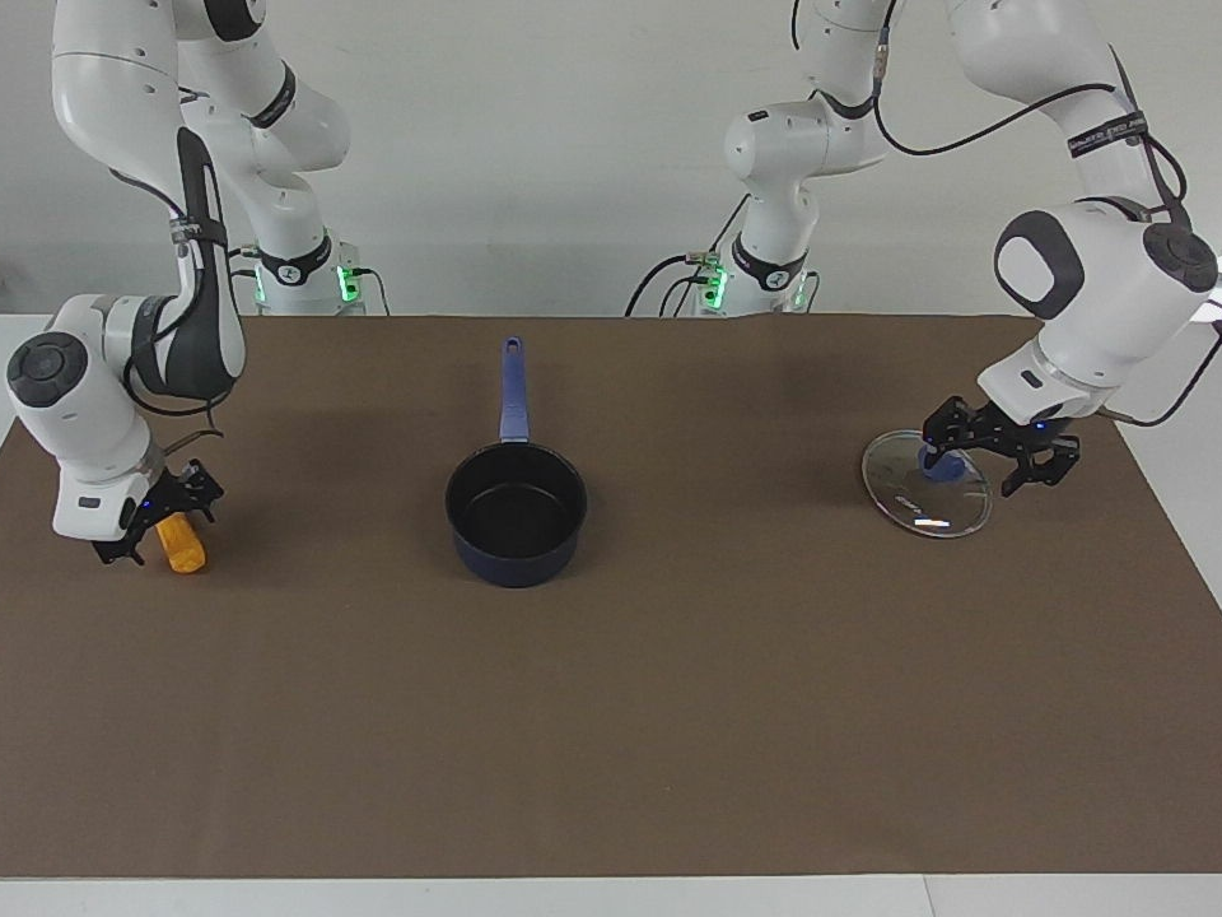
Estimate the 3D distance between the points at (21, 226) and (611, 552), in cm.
167.9
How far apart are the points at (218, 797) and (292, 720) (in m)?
0.103
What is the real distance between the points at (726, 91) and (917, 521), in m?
1.035
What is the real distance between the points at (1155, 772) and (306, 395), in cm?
112.9
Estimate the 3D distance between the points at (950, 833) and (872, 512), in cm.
38.5
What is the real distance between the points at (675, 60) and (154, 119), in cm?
115.8
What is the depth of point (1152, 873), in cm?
79.0
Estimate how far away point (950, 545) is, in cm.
100.2
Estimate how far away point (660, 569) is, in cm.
98.1
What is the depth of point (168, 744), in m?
0.845
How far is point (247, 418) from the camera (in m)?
1.115
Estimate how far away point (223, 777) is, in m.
0.825
